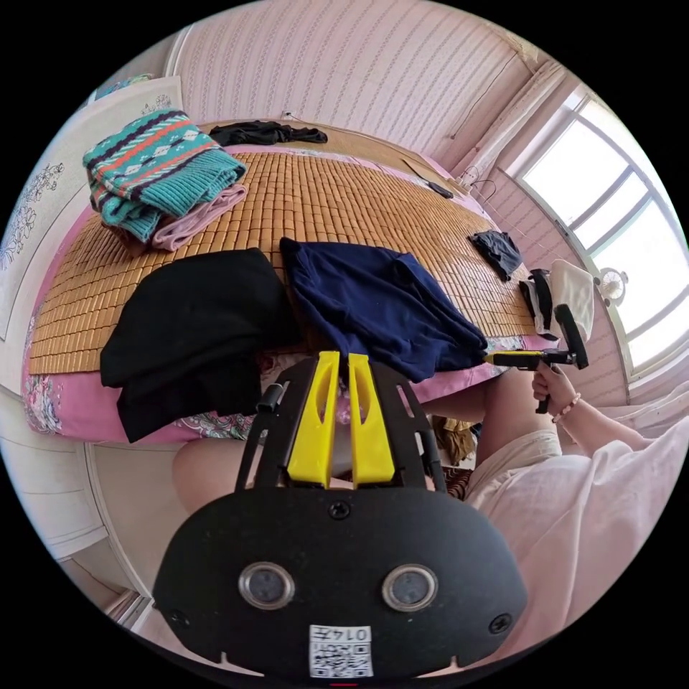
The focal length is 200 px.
[request] Are the camera and the black garment located at (193,323) more than 10 cm apart? Answer "null" if you can't see it.
[reply] Yes.
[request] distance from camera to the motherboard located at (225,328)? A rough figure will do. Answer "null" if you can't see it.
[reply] null
